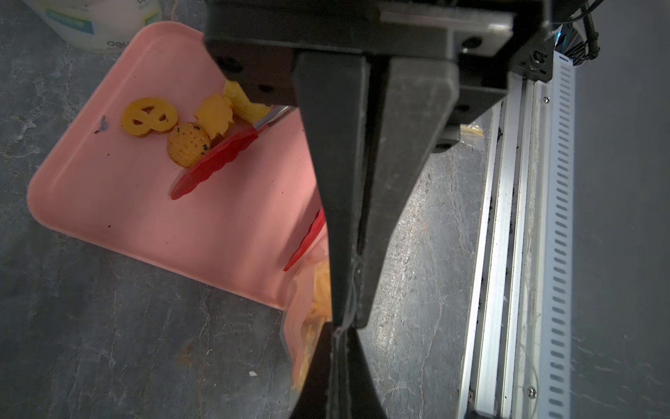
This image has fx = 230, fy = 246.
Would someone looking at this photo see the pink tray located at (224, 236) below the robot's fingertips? No.
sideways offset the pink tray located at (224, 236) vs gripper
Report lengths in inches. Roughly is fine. Left by 4 inches.
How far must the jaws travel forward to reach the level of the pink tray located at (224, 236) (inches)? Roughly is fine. 5 inches.
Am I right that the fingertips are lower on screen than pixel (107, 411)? No.
